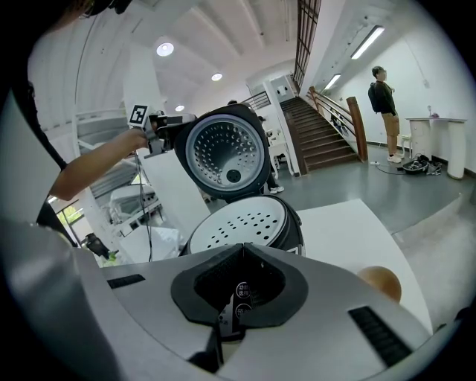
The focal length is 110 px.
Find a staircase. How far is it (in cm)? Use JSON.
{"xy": [323, 146], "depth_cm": 226.4}
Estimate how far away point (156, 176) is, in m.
0.671
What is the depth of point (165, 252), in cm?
80.8
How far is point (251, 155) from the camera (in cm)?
34.0
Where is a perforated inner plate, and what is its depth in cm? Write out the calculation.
Position in the image: (225, 154)
Edge pixels: (224, 114), (224, 190)
Size in pixels = 190 - 114 = 76 px
Real size ~ 23.3 cm
Distance = focal length * real size / size in pixels = 110 * 23.3 / 76 = 33.7 cm
